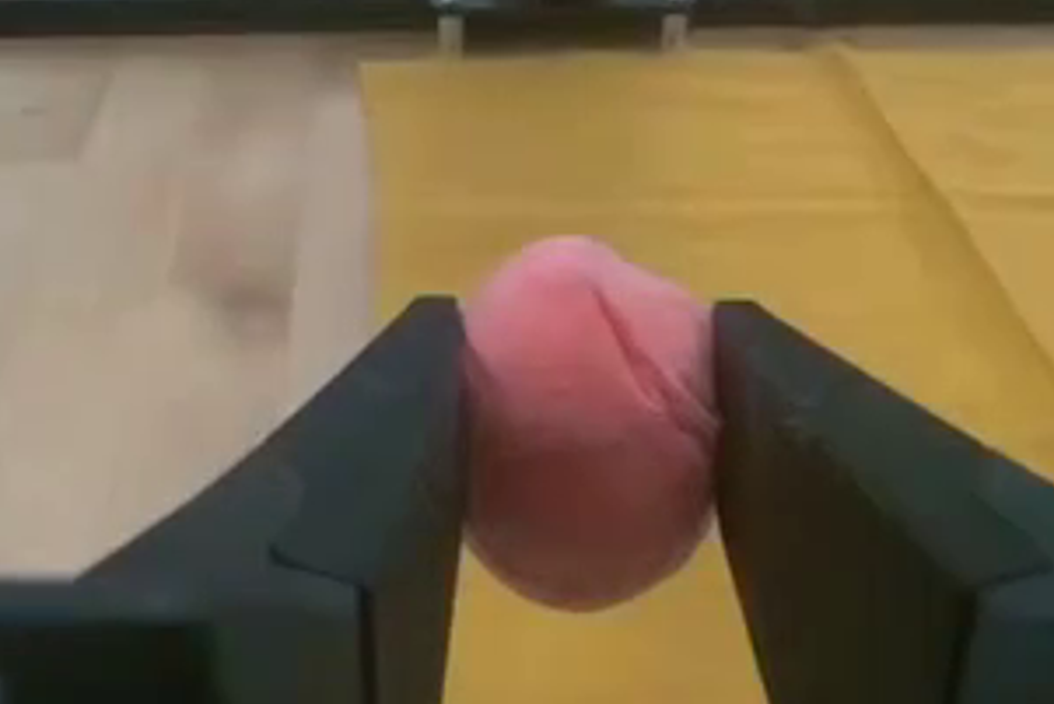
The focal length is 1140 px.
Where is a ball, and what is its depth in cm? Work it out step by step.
Pixel: (593, 425)
Endpoints: (586, 239), (594, 606)
Size in pixels = sqrt((594 - 586)**2 + (606 - 239)**2) = 367 px
Actual size ~ 3.3 cm
Distance = focal length * actual size / size in pixels = 1140 * 3.3 / 367 = 10.3 cm
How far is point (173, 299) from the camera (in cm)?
39.1
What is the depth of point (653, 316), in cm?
10.2
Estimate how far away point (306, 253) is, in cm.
41.2
